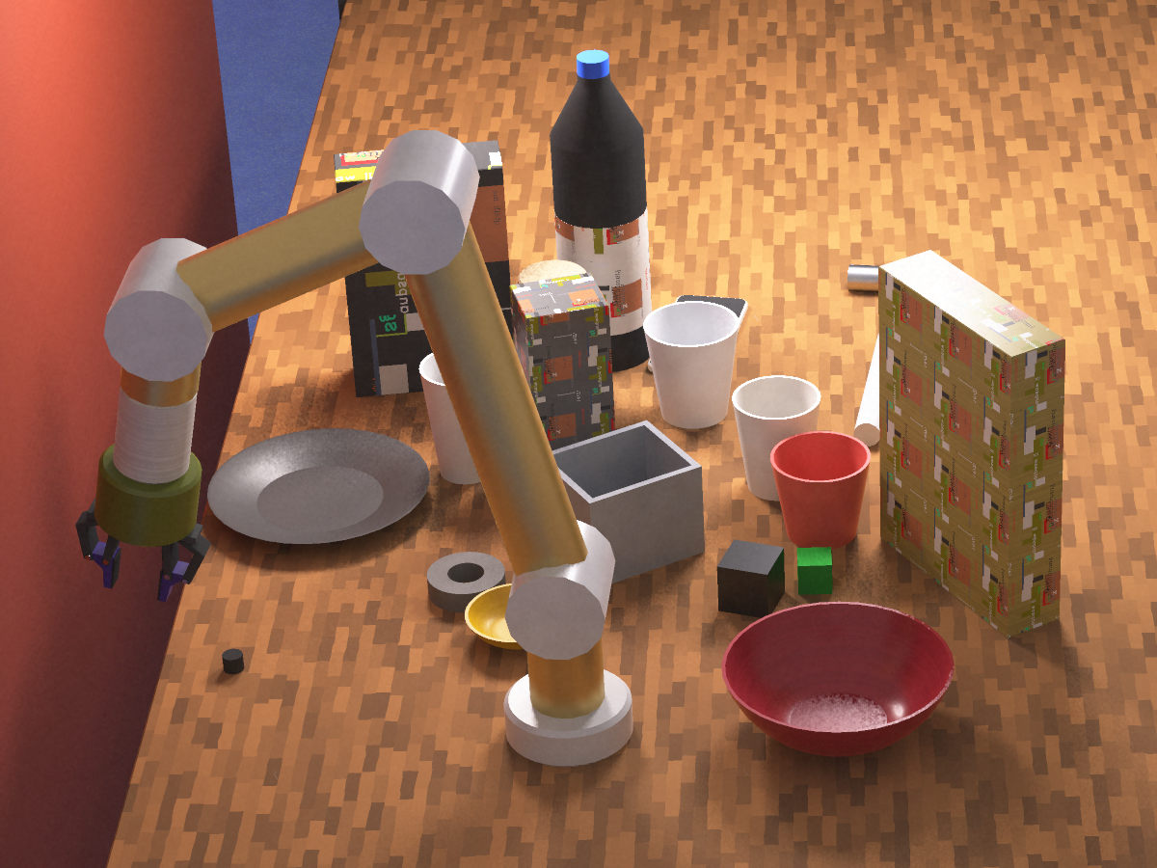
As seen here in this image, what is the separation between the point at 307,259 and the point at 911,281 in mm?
570

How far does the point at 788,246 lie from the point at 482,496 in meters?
0.553

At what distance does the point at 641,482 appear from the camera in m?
3.039

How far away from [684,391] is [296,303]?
48.2cm

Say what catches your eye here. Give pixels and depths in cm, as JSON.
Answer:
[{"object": "plate", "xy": [318, 486], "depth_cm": 322.4}]

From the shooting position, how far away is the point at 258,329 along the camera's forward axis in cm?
349.9

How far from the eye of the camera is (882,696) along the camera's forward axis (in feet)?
9.471

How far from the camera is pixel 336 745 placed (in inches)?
113.22

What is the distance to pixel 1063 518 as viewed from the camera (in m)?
3.120

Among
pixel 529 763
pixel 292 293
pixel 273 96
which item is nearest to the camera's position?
pixel 292 293

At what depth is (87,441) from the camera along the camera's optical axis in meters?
3.490

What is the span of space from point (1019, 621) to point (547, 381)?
1.559 feet

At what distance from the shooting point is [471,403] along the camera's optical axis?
2693 mm

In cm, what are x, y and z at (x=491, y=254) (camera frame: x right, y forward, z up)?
(-8.2, 330.6, 16.8)

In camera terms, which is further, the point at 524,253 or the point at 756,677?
the point at 524,253

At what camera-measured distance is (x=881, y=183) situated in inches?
145.95

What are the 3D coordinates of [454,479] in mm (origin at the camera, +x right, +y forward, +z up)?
(-113, 3222, -42)

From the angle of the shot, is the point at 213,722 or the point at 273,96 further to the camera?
the point at 273,96
